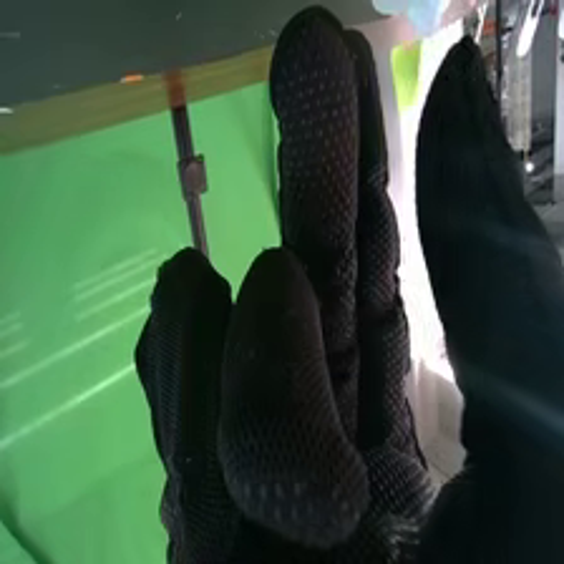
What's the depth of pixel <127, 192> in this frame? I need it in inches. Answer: Approximately 40.6 in.
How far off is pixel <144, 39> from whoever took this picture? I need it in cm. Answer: Approximately 20.3 cm.
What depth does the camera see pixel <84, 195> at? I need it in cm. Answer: Approximately 96.1 cm.
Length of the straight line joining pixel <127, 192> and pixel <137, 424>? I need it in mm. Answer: Approximately 490 mm.
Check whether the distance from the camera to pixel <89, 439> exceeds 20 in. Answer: Yes.
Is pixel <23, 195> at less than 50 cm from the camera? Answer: No.
